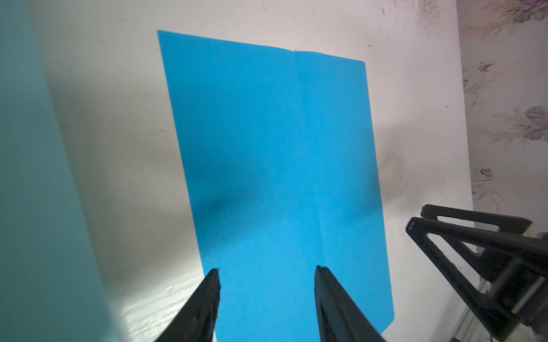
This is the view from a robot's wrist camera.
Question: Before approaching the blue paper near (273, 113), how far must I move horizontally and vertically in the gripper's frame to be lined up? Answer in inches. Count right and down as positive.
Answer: 0.1, -2.2

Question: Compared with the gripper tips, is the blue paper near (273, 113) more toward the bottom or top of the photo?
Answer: Top

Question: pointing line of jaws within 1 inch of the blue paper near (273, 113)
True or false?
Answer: False

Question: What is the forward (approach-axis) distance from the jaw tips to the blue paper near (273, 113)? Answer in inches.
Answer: 3.7

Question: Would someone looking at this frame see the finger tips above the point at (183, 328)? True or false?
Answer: True

